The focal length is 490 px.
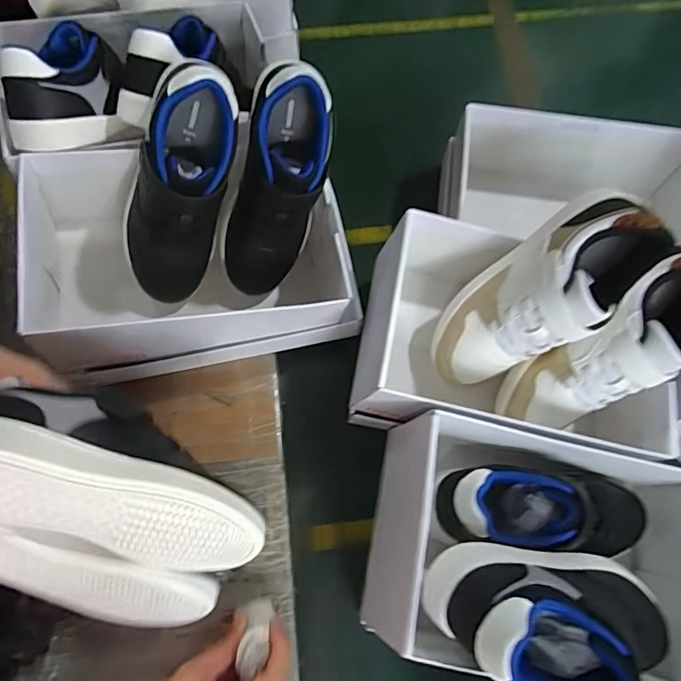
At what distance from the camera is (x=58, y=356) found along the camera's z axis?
1.500 ft

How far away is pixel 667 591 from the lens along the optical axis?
19.05 inches

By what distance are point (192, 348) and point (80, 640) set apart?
302 millimetres

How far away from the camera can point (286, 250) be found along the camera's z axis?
49.6cm

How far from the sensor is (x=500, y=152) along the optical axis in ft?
2.11

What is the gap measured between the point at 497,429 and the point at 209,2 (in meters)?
0.58

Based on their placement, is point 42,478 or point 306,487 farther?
point 306,487

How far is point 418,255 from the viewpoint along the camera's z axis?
0.53m

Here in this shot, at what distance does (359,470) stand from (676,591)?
12.56 inches

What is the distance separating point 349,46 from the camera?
0.76 m

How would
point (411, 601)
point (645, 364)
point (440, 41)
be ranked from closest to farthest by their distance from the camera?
1. point (411, 601)
2. point (645, 364)
3. point (440, 41)

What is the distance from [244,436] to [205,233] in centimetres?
21.8

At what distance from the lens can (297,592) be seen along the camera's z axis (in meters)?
0.49

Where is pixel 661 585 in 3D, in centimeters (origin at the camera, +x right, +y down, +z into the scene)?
(31.2, 23.9, 49.1)

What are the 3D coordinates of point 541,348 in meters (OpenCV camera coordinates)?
(0.186, 0.007, 0.464)

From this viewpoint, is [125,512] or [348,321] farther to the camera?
[348,321]

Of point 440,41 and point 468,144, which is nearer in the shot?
point 468,144

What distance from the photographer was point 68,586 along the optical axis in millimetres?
358

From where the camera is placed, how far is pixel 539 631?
1.269 ft

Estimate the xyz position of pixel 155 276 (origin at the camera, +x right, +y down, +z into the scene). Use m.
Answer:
(-0.190, -0.065, 0.500)

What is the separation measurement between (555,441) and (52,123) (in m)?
0.54

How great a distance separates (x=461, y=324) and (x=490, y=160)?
28.8 centimetres

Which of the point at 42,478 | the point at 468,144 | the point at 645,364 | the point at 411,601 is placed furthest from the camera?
the point at 468,144
